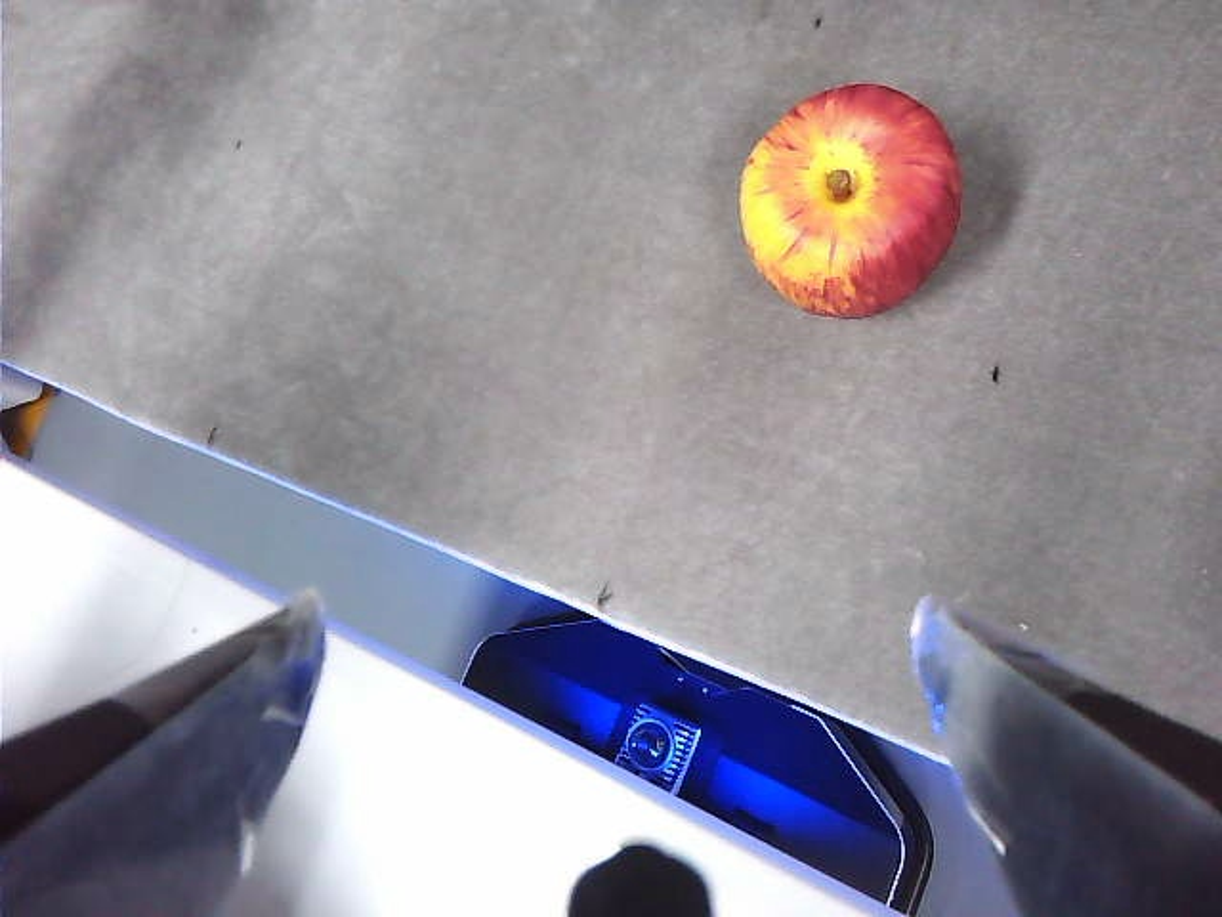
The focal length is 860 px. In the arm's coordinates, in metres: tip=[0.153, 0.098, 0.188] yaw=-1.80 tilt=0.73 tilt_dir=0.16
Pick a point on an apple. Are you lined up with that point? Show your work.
Apple: pixel (850, 191)
Going straight down, the gripper lands at: (790, 676)
Gap right in the image ≈ 0.034 m
Gap up in the image ≈ 0.145 m
Image right, in the arm's axes = (cos(yaw), sin(yaw)) = (cos(-1.80), sin(-1.80)) = (-0.227, -0.974)
Image up, in the arm's axes = (-sin(yaw), cos(yaw)) = (0.974, -0.227)
Move = gap right × image right + gap up × image up = 0.034 × (-0.227, -0.974) + 0.145 × (0.974, -0.227) = (0.134, -0.066) m
New position = tip + move = (0.153, 0.098) + (0.134, -0.066) = (0.287, 0.032) m
Length of the move = √(0.134² + (-0.066)²) = 0.149 m
Lined up (within 0.02 m)? 0.149 ≥ 0.02, so no
